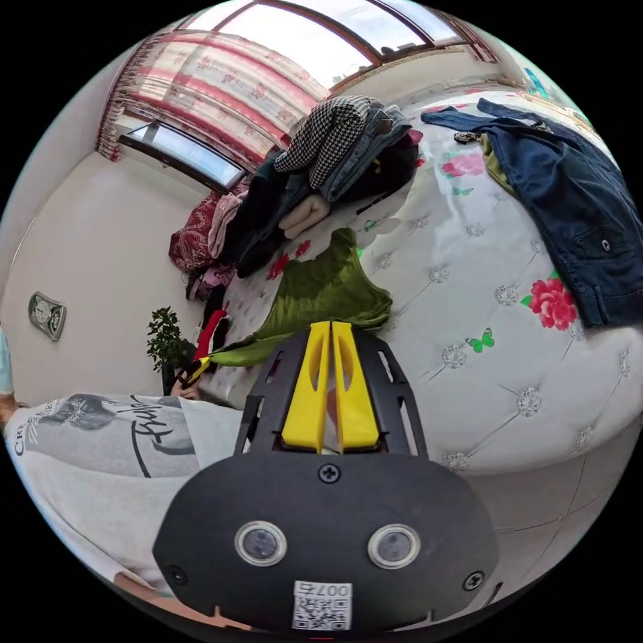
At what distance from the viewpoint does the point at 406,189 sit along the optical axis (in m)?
0.330

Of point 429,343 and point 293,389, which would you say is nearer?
point 293,389

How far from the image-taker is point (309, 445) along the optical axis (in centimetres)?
6.0

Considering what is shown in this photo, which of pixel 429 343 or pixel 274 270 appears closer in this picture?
pixel 429 343

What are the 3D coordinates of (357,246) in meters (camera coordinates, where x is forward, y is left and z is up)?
(0.376, -0.074, 0.180)

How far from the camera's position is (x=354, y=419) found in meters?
0.066

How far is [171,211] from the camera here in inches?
45.24

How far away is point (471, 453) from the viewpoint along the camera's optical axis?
0.442 ft

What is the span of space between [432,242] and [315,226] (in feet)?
1.386

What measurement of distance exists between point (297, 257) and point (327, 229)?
127 mm

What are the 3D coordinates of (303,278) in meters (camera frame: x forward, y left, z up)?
(0.457, 0.049, 0.130)

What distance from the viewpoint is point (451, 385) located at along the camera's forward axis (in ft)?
0.577

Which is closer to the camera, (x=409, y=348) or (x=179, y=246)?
(x=409, y=348)

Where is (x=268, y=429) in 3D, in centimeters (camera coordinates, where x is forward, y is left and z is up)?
(6.3, 2.0, -3.6)

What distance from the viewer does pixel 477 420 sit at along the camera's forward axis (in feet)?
0.470

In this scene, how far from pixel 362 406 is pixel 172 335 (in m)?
1.193

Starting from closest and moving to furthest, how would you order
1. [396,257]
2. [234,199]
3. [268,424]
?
[268,424]
[396,257]
[234,199]

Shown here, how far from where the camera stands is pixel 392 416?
0.213 ft

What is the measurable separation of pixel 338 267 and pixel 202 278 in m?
1.141

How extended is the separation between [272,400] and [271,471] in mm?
31

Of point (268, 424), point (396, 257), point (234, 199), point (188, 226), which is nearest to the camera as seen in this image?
point (268, 424)

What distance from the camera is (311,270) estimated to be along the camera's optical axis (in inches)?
17.62

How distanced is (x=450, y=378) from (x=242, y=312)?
74.6cm
